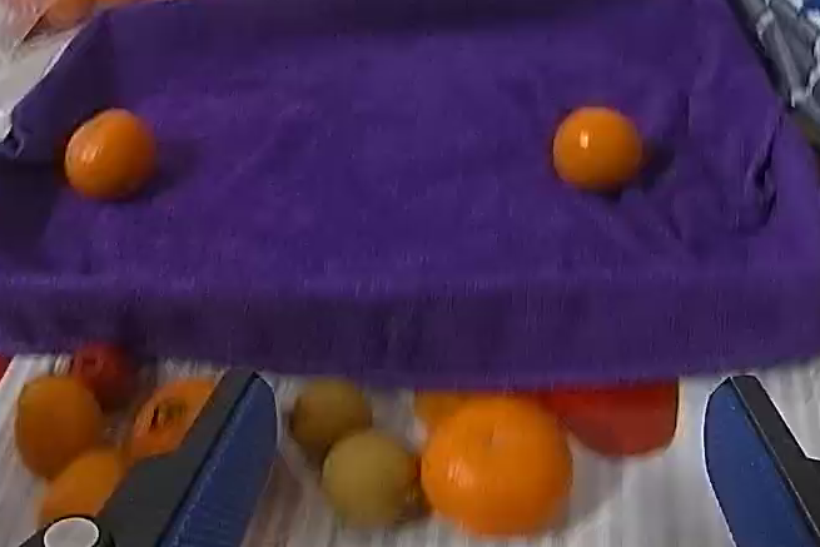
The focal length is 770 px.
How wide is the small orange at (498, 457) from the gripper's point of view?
0.039 meters
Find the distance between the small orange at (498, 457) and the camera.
0.190 meters
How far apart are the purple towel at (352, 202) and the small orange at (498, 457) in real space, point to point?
0.139 meters
